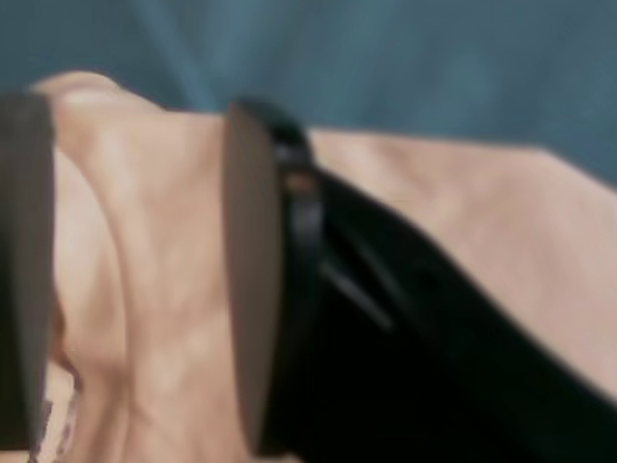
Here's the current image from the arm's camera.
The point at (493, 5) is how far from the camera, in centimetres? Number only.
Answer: 25.5
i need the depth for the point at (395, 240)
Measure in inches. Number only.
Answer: 3.4
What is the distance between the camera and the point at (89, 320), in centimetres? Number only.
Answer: 23.8
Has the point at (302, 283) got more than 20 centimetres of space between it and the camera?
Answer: No
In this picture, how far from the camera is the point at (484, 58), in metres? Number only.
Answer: 0.251
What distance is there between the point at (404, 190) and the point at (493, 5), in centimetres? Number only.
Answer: 6.2
